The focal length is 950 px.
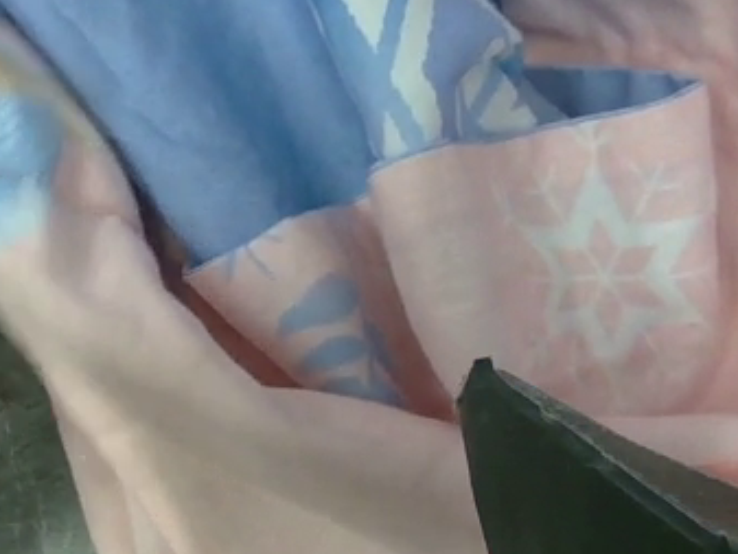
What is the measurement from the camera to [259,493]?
18.4 centimetres

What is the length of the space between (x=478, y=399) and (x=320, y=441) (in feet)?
0.144

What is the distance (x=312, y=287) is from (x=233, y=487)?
1.67 inches

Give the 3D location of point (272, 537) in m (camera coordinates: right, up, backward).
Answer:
(-0.019, -0.052, -0.187)

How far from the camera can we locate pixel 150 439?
17.8 cm

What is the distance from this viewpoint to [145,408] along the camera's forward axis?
6.91 inches

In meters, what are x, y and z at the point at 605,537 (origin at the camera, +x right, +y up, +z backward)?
(0.024, -0.027, -0.103)

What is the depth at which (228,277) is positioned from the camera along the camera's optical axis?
0.628ft

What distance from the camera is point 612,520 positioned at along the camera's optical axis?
10.1 cm

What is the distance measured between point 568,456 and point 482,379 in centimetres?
3.4

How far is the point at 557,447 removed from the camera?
0.380 ft

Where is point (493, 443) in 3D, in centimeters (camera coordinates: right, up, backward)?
(1.7, -2.4, -13.9)

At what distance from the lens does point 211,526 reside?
7.26 inches

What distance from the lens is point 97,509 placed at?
0.239 meters

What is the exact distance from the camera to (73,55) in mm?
189
